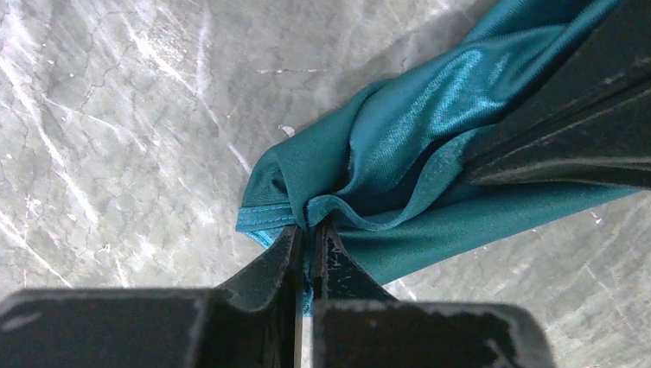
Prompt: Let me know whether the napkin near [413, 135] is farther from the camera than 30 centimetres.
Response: no

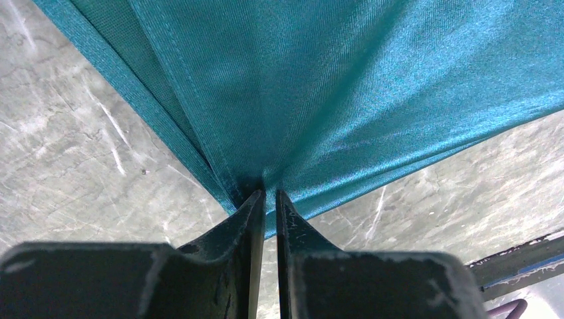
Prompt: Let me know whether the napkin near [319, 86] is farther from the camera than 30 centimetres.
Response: no

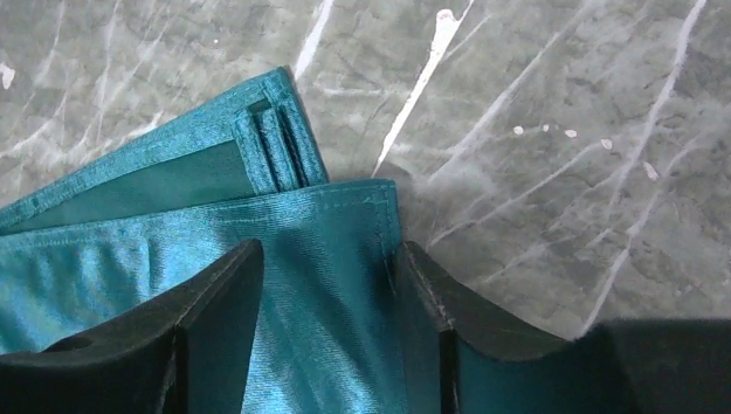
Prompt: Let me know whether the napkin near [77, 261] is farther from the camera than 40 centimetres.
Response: no

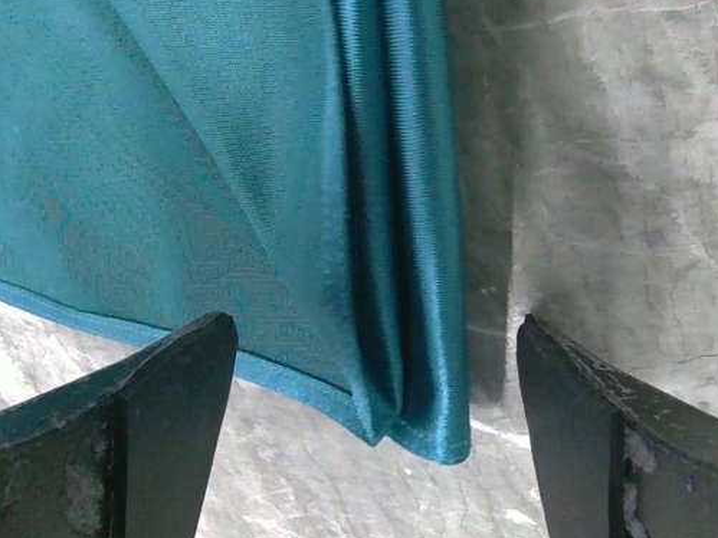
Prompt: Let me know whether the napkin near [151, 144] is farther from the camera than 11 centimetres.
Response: yes

